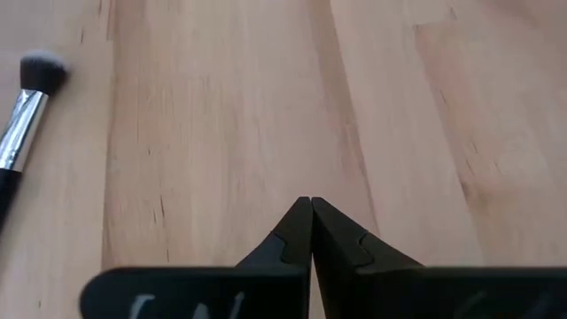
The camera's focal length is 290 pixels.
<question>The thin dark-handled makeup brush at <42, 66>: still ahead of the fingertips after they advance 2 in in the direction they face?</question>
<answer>yes</answer>
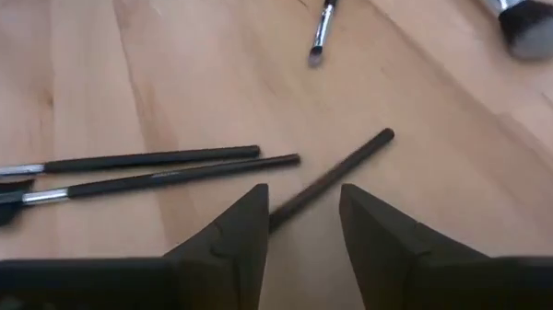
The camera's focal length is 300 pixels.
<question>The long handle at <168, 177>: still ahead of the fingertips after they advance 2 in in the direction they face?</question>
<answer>no</answer>
